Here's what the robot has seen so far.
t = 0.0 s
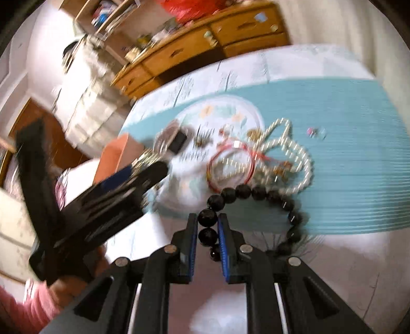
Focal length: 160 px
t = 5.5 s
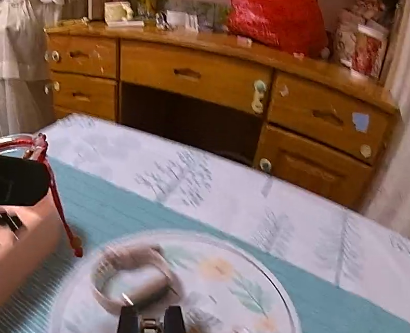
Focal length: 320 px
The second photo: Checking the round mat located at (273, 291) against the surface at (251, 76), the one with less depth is the round mat located at (273, 291).
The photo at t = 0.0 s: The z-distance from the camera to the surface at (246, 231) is 0.151 m.
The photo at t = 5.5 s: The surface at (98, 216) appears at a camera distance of 0.312 m.
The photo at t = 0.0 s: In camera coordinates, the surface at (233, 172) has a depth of 0.189 m.
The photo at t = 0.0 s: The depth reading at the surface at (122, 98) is 1.148 m.
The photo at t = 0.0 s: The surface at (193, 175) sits 0.220 m from the camera.
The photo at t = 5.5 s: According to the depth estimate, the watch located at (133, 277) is 0.254 m from the camera.
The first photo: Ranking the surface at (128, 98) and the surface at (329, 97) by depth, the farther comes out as the surface at (128, 98).
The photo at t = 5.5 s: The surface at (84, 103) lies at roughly 1.121 m from the camera.
